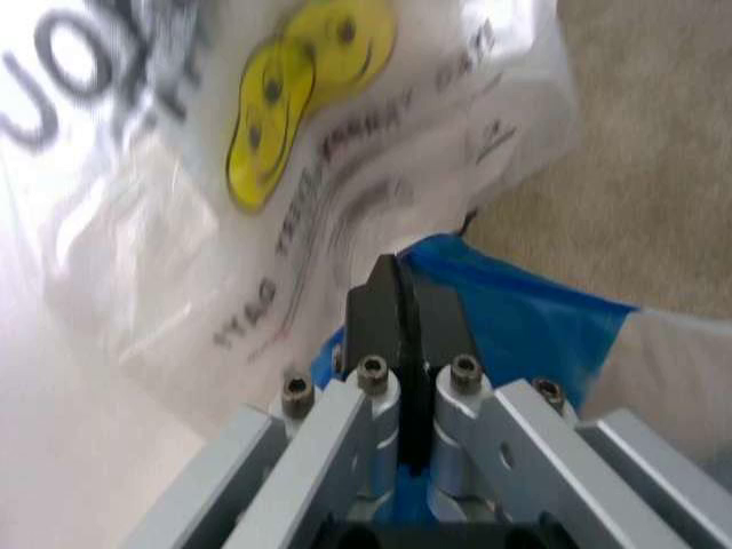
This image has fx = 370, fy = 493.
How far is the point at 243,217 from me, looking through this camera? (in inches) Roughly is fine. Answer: Its depth is about 9 in.
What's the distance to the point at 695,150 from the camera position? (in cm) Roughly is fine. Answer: Close to 56 cm.
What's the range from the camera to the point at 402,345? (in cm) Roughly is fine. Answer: Looks like 10 cm.
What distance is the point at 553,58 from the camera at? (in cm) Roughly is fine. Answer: It's about 29 cm away.
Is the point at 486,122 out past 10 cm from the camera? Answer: Yes
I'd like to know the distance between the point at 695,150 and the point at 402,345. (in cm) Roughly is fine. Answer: They're about 70 cm apart.
